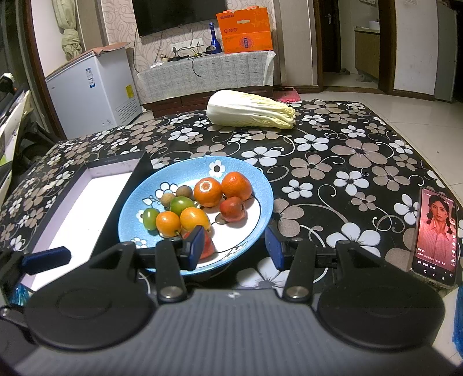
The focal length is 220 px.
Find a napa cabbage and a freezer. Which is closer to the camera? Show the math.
Napa cabbage: pixel (250, 110), depth: about 45.1 cm
Freezer: pixel (89, 95), depth: about 158.7 cm
Compare the depths: 45.1 < 158.7
Closer: napa cabbage
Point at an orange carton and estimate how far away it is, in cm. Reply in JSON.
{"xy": [246, 35], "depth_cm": 146.1}
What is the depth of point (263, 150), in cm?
40.7
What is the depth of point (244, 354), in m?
0.034
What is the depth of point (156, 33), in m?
1.780
